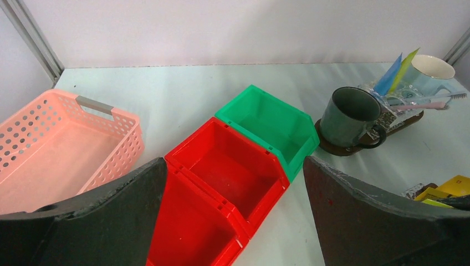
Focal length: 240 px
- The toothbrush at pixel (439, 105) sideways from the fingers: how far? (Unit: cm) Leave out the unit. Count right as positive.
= +34.2
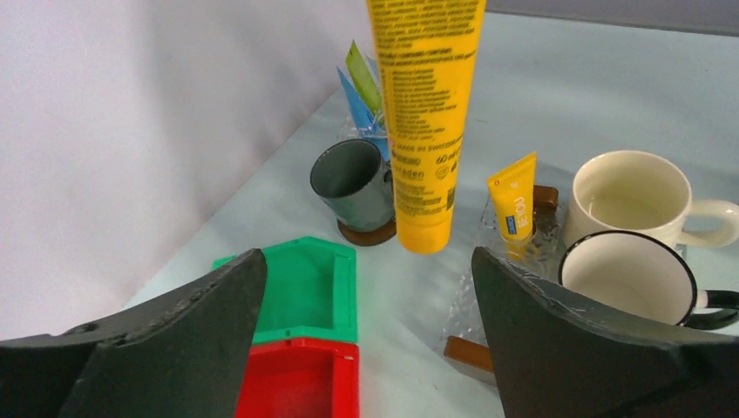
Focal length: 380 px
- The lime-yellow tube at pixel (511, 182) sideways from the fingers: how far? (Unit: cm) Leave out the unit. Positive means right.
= +11.9
